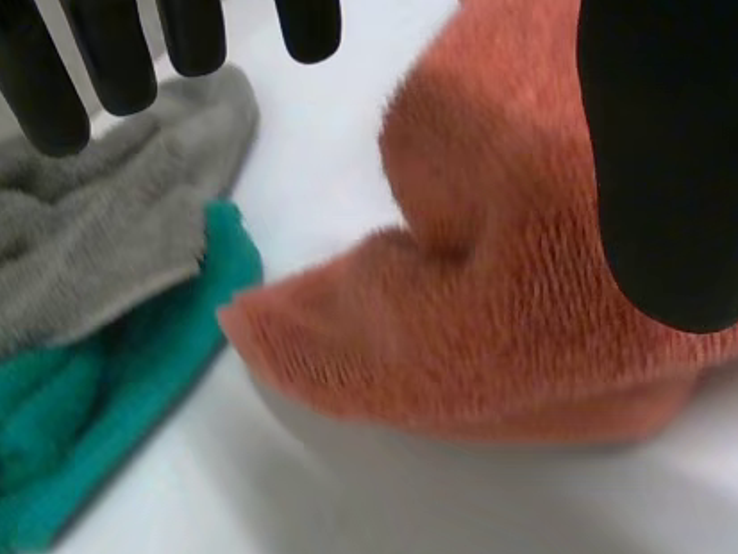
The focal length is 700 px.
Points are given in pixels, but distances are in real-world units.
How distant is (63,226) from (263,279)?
0.331 ft

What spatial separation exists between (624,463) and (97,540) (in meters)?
0.176

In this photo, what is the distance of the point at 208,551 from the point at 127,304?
0.320 feet

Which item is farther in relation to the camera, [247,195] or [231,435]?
[247,195]

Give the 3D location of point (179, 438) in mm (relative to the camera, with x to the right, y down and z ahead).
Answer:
(-70, 59, 255)

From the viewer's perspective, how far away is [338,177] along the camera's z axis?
323 millimetres

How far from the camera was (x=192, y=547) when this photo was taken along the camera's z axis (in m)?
0.219

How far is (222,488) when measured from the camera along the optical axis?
0.752 feet

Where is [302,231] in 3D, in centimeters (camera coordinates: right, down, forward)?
(-3.0, -2.0, 30.8)

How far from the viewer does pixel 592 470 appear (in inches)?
6.91

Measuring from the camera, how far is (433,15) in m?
0.386

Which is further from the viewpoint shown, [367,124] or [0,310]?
[367,124]

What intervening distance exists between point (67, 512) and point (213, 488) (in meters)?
0.062

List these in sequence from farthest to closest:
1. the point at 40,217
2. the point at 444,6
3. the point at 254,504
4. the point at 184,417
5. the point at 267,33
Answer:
the point at 267,33
the point at 444,6
the point at 40,217
the point at 184,417
the point at 254,504

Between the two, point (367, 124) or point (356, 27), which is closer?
point (367, 124)

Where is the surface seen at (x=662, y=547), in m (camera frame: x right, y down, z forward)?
(0.062, 0.057, 0.157)

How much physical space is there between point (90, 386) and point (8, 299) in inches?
2.13

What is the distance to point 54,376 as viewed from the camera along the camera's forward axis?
0.261 meters

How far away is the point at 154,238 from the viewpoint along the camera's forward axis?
11.08 inches

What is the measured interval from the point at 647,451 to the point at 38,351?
0.216 metres

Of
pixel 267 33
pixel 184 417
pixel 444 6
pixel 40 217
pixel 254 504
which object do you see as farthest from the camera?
pixel 267 33

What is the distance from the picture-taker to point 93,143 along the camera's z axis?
0.368 meters

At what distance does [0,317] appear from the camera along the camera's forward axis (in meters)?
0.275
